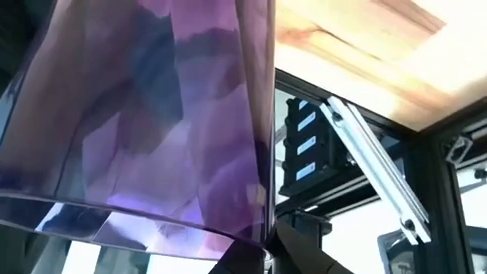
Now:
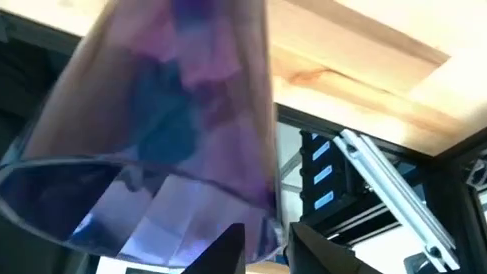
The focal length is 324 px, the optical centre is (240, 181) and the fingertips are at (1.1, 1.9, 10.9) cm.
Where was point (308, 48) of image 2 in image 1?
[301, 3]
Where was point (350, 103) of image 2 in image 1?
[340, 68]
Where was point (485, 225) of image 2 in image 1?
[459, 202]
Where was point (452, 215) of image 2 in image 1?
[429, 190]
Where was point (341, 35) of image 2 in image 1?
out of view
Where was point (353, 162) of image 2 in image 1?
[338, 132]
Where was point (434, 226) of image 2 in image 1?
[411, 201]
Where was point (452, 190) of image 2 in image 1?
[431, 166]
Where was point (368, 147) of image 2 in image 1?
[354, 117]
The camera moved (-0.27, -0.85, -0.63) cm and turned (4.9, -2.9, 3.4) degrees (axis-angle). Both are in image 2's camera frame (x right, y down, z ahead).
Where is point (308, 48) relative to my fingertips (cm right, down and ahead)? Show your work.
Same point in image 1: (301, 3)
Lens distortion: small
With the camera's turn undone = (301, 3) rotated by (-4.9, 2.9, -3.4) degrees = (306, 32)
Parallax in y = 32 - 48 = -16 px
Pixels from centre = 32 - 181 = -149 px
Depth = (focal length × move down - pixels from centre × move ahead) / parallax = (324 × (-0.85) - (-149) × (-0.63)) / (-16) = (-275.4 - 93.87) / (-16) = -369.27 / (-16) = 23.1 cm
Right of the camera = (x - centre x) × depth / focal length = (308 - 240) × 23.1 / 324 = 4.8 cm
Down from the camera = (y - centre y) × depth / focal length = (48 - 181) × 23.1 / 324 = -9.5 cm
From the fingertips = (right, down, depth) - fingertips = (4.8, -9.5, 23.1) - (1.1, 1.9, 10.9) = (3.7, -11.4, 12.2) cm
Between the fingers? no
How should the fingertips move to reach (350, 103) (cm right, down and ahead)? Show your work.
Same point in image 1: (340, 68)
Lens distortion: small
With the camera's turn undone = (340, 68) rotated by (-4.9, 2.9, -3.4) degrees = (349, 91)
Parallax in y = 91 - 103 = -12 px
Pixels from centre = 91 - 181 = -90 px
Depth = (focal length × move down - pixels from centre × move ahead) / parallax = (324 × (-0.85) - (-90) × (-0.63)) / (-12) = (-275.4 - 56.7) / (-12) = -332.1 / (-12) = 27.7 cm
Right of the camera = (x - centre x) × depth / focal length = (350 - 240) × 27.7 / 324 = 9.4 cm
Down from the camera = (y - centre y) × depth / focal length = (103 - 181) × 27.7 / 324 = -6.7 cm
From the fingertips = (right, down, depth) - fingertips = (9.4, -6.7, 27.7) - (1.1, 1.9, 10.9) = (8.3, -8.6, 16.8) cm
Between the fingers? no
